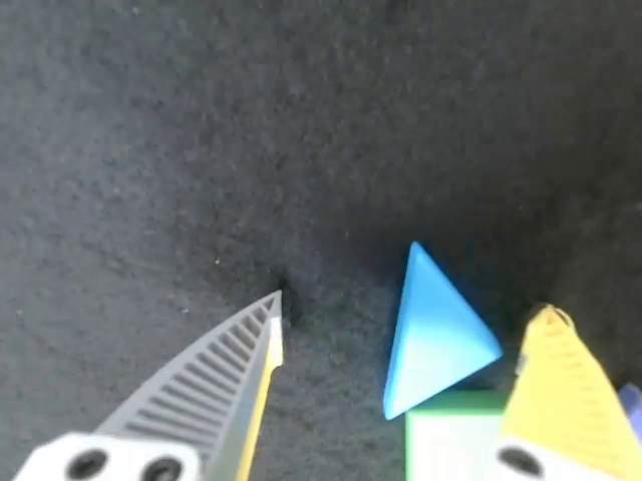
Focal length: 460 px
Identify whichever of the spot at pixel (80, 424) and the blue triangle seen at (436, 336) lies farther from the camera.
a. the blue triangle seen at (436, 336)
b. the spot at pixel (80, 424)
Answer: b. the spot at pixel (80, 424)
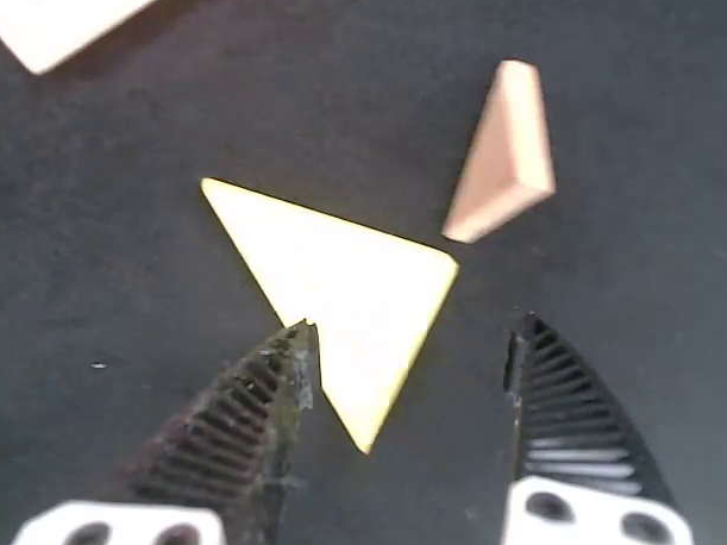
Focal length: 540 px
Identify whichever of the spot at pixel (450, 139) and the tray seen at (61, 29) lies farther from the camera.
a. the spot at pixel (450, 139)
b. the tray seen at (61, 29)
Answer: a. the spot at pixel (450, 139)
